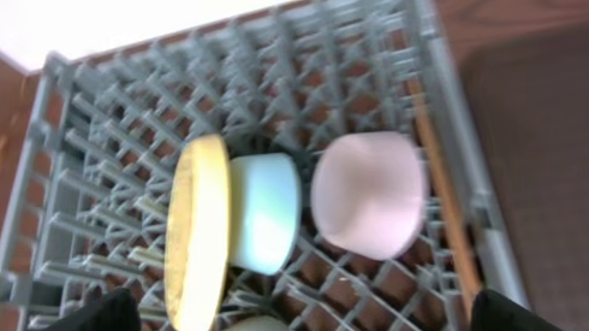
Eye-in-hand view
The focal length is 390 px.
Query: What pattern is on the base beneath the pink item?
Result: It has a crisscross lattice of grey bars.
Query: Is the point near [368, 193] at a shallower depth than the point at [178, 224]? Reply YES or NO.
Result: YES
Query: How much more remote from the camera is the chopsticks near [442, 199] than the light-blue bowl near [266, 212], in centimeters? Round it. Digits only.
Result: 6
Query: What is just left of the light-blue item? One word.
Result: Plate
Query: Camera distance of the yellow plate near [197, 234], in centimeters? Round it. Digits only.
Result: 29
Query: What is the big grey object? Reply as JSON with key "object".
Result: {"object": "dish rack"}
